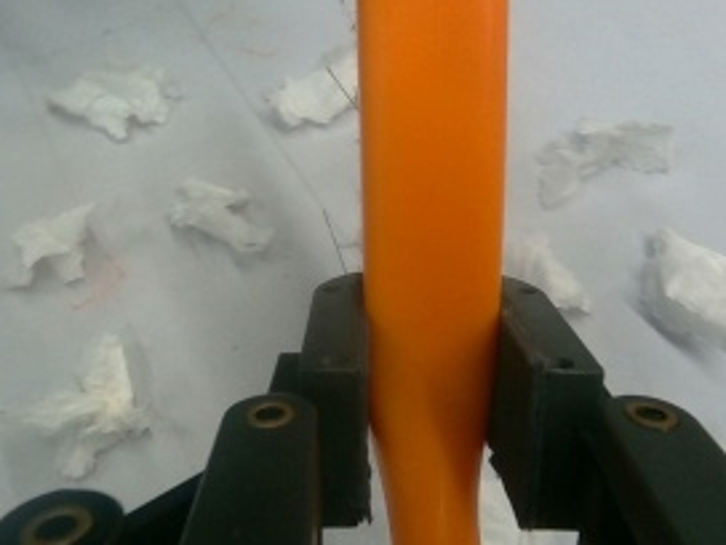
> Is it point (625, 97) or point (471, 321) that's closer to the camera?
point (471, 321)
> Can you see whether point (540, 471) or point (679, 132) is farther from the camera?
point (679, 132)
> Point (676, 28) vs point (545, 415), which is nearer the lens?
point (545, 415)
